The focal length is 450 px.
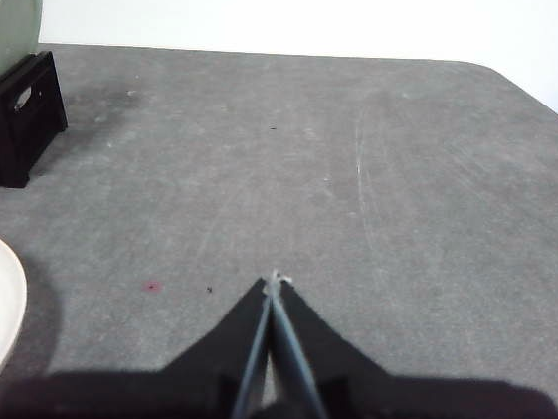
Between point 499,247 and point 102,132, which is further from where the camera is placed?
point 102,132

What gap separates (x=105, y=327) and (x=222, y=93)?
1.241 ft

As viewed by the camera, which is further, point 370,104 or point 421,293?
point 370,104

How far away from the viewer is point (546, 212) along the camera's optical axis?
386mm

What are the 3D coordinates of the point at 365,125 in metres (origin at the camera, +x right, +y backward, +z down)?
(0.099, -0.514, -0.096)

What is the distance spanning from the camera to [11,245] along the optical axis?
1.022 feet

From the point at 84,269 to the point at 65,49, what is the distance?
0.508m

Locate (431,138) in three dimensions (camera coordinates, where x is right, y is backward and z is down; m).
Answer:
(0.168, -0.496, -0.078)

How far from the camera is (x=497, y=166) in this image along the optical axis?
45.1 cm

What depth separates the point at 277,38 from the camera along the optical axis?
709mm

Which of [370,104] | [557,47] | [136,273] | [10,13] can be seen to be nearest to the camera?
[136,273]

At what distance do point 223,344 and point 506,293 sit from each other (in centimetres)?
27.1

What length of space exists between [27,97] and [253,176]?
214 mm

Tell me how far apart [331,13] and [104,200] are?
495 mm

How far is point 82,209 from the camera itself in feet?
1.149

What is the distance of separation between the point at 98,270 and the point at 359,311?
0.172 metres

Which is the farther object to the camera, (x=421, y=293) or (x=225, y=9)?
(x=225, y=9)

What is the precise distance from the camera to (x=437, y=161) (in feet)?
1.481

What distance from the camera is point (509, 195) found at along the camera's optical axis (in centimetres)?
40.6

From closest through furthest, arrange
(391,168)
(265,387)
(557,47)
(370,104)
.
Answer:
(265,387) → (391,168) → (370,104) → (557,47)

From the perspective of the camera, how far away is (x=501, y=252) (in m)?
0.338

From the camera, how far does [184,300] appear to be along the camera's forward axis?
281 millimetres

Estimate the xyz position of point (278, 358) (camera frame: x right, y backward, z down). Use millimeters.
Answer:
(0, -111, 37)
